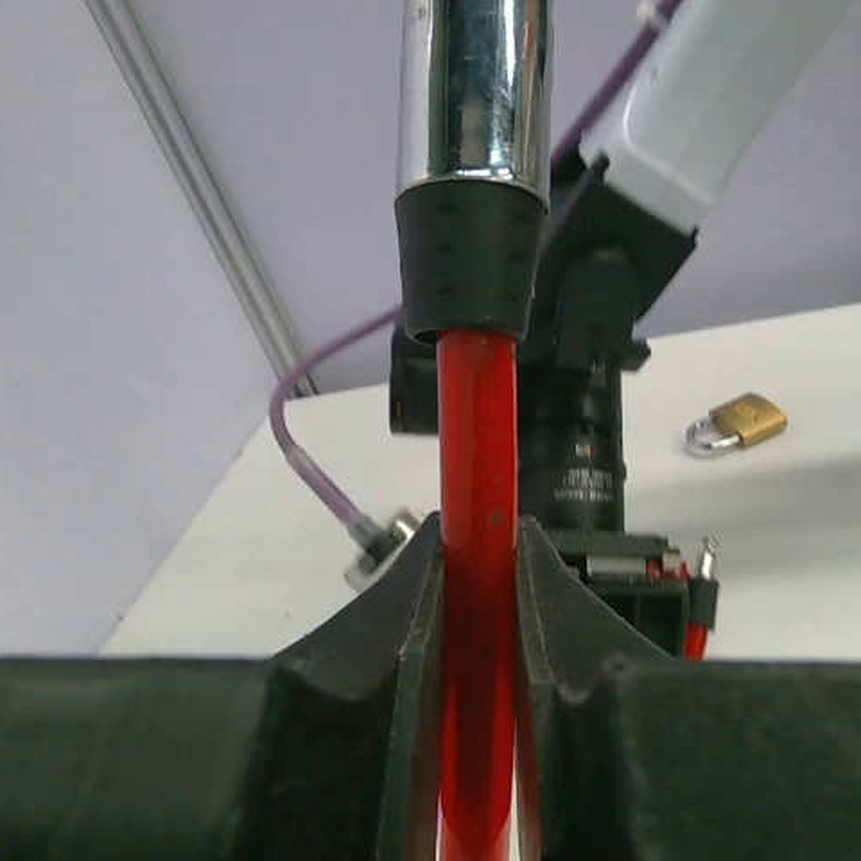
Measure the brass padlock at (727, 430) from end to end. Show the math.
Physical size ≈ 7.3 cm
Opposite edges: (690, 449), (776, 406)
Size in pixels = √((776 − 690)² + (449 − 406)²) = 96 px
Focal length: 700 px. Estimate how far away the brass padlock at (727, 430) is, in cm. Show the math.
Depth = focal length × physical size / size in pixels = 700 × 7.3 / 96 = 53.2 cm
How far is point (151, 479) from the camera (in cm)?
63.3
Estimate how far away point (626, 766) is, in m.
0.037
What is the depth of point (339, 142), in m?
0.694
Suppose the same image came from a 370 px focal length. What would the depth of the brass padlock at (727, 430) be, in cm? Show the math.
Depth = focal length × physical size / size in pixels = 370 × 7.3 / 96 = 28.1 cm
